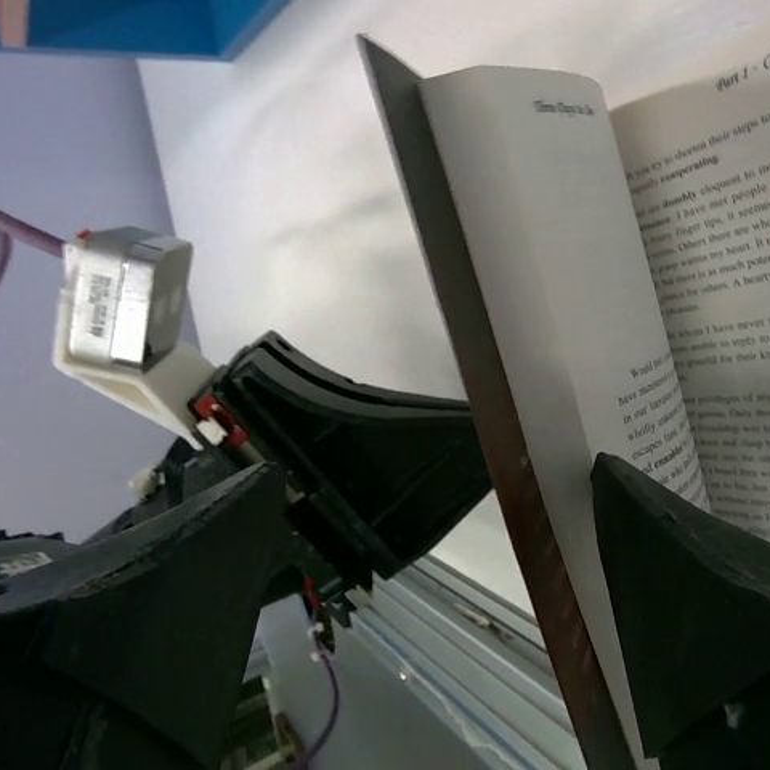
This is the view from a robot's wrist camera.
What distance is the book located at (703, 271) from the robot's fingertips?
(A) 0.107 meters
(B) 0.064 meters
A
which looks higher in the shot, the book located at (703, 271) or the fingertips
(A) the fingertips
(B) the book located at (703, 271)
B
